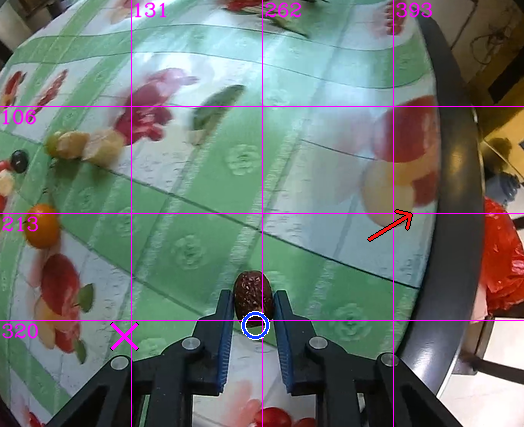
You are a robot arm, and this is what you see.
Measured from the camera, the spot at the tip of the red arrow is 11 cm away.
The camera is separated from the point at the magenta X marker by 12 cm.
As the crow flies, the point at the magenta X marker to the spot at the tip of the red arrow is 19 cm.
